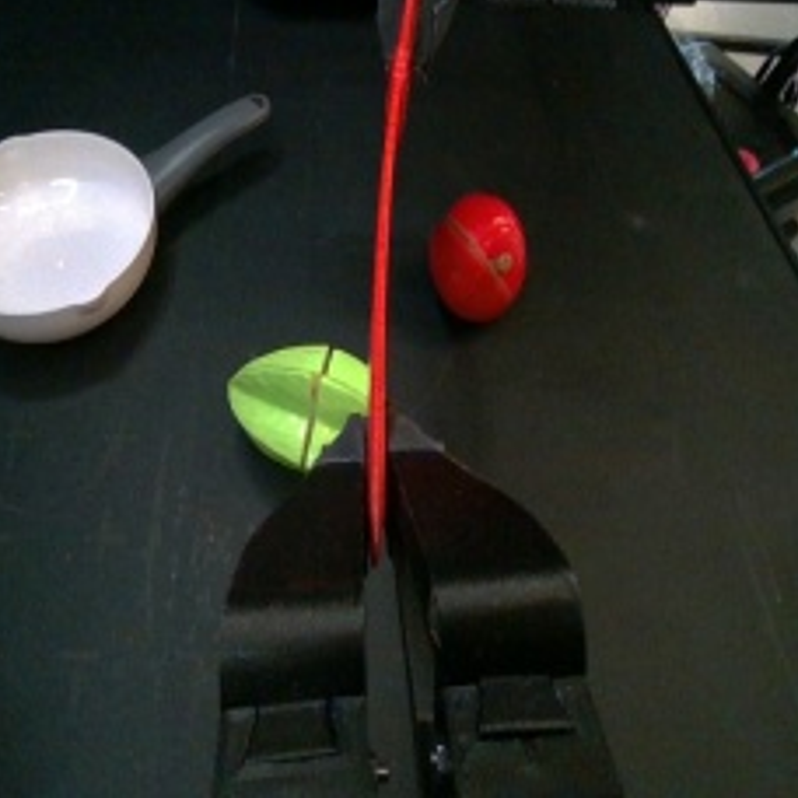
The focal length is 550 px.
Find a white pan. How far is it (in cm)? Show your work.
Pixel: (43, 236)
Opposite edges: (90, 135), (120, 307)
Apparent size = √((120 − 90)² + (307 − 135)²) = 175 px
True size ≈ 9.7 cm
Distance = focal length × true size / apparent size = 550 × 9.7 / 175 = 30.5 cm
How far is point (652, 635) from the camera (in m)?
0.244
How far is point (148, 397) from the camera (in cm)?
28.5
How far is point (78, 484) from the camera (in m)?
0.260
